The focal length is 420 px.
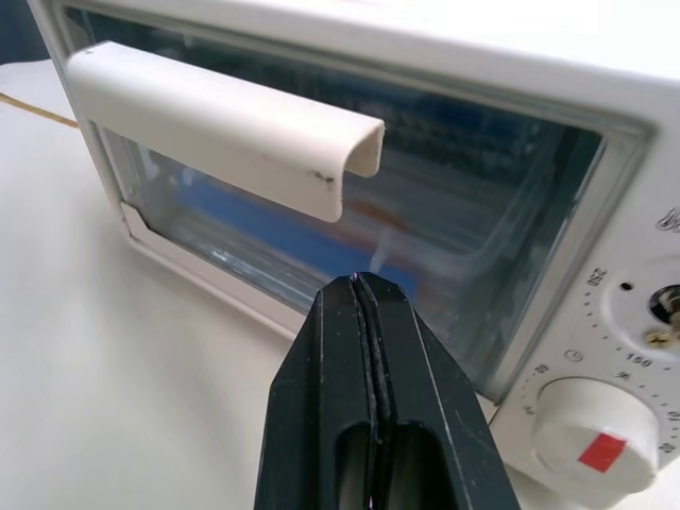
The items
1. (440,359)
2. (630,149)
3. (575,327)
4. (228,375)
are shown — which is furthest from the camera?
(228,375)

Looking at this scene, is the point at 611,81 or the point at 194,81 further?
the point at 194,81

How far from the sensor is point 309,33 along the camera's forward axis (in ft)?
0.405

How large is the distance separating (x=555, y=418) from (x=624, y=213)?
0.249ft

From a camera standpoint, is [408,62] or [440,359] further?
[408,62]

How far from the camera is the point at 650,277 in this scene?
0.356 ft

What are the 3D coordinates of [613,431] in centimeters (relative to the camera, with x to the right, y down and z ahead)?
(8.6, 5.5, 12.7)

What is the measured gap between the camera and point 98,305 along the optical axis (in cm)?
29.4

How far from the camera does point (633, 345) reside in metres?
0.122

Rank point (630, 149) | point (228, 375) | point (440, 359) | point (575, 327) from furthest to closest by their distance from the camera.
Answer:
point (228, 375) → point (575, 327) → point (630, 149) → point (440, 359)

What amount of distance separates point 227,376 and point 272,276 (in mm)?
66

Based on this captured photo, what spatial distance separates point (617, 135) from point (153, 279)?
0.294 metres

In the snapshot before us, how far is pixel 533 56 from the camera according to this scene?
0.096m

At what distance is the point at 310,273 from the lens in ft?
0.731

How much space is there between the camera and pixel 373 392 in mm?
63

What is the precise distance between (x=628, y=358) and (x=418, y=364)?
3.89 inches

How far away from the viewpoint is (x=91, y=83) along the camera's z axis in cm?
15.5

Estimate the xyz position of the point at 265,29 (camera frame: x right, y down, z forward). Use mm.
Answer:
(-22, -71, 132)

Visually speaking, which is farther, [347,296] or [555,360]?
[555,360]

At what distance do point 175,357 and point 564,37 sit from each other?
250 mm

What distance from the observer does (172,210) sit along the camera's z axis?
0.868ft

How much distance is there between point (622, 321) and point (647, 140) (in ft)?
0.177

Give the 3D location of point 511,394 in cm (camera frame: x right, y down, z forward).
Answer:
(6.9, 5.5, 16.2)
